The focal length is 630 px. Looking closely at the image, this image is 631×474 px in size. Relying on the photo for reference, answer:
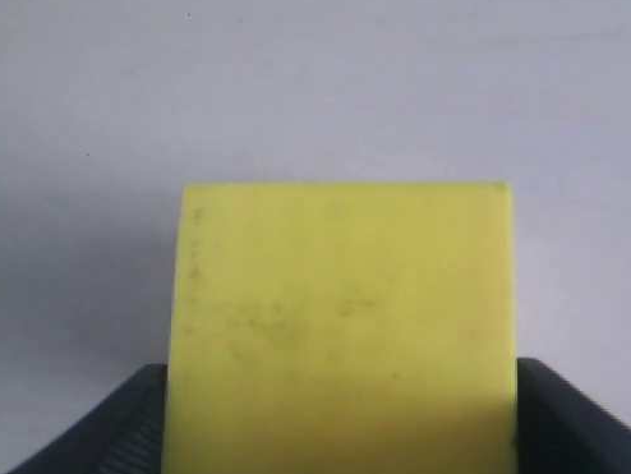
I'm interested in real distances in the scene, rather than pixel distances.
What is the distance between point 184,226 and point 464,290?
4.8cm

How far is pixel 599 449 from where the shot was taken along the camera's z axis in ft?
0.257

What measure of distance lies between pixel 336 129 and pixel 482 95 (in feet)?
0.200

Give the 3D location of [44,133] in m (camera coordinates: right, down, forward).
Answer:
(-0.126, -0.048, 0.299)

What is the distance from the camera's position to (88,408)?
28.0cm

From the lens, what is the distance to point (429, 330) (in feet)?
0.329

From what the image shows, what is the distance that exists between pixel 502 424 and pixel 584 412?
1.3 centimetres

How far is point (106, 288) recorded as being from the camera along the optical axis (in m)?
0.283

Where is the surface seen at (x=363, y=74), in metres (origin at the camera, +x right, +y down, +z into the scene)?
(0.020, -0.068, 0.265)

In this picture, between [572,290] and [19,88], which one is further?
[19,88]

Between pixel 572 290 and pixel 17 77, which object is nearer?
pixel 572 290

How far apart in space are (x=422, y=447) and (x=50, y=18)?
286 millimetres

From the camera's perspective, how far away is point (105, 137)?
0.291 metres

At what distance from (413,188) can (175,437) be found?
0.056m

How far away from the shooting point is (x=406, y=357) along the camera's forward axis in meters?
0.100

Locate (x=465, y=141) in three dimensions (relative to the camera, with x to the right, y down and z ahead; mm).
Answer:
(60, -39, 252)

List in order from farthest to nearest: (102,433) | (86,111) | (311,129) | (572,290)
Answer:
(86,111), (311,129), (572,290), (102,433)

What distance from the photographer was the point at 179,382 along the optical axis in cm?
10.5

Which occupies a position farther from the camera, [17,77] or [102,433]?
[17,77]

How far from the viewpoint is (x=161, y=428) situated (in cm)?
10.6

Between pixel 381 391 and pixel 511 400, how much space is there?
20 millimetres

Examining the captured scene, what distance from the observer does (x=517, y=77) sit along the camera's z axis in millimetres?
249

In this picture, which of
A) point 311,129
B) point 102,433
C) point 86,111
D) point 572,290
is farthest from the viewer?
point 86,111
